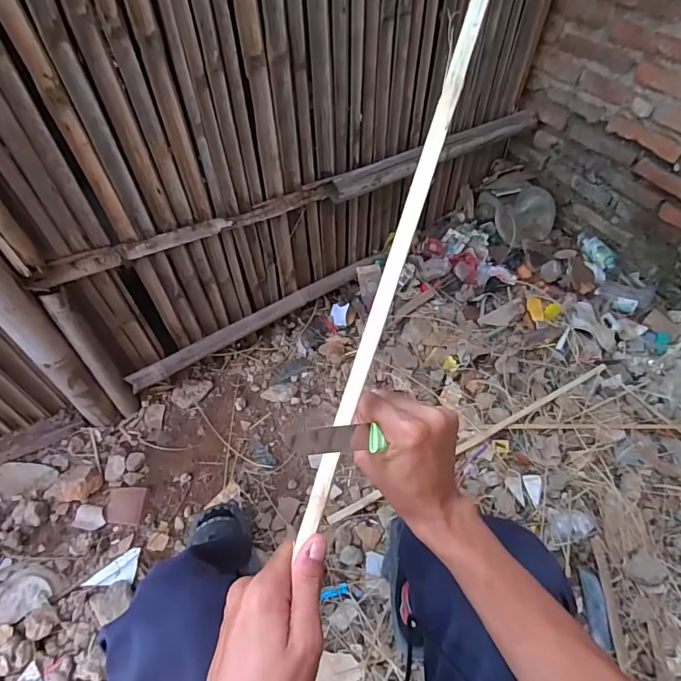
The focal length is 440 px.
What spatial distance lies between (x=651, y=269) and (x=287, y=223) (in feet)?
3.723

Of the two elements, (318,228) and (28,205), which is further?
(318,228)

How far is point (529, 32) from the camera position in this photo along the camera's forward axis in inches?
52.57

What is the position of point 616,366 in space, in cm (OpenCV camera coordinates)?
(78.7, 7.7, 125.4)

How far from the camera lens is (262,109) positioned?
3.153ft

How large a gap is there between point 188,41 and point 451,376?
0.941 meters

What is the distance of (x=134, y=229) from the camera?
36.63 inches

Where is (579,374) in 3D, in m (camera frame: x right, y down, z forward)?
(0.658, 0.096, 1.210)

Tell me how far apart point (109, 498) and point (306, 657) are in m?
0.938

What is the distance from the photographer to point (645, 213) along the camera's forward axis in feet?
4.464

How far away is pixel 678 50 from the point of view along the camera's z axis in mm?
1155

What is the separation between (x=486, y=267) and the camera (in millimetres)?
1460

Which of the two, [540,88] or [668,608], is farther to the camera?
[540,88]

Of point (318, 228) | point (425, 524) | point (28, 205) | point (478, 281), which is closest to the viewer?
point (425, 524)

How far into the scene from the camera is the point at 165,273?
104.4cm

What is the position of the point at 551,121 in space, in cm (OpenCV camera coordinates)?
(69.8, -71.8, 150.8)

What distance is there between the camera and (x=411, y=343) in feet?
4.222

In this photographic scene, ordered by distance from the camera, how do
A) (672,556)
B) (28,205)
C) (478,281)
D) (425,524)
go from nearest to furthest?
(425,524)
(28,205)
(672,556)
(478,281)

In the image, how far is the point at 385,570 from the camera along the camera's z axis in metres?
0.897

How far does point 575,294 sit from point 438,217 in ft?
1.745

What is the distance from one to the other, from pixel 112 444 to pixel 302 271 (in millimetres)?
693

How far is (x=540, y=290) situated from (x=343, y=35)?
883 millimetres

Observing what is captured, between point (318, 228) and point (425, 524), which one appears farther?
point (318, 228)
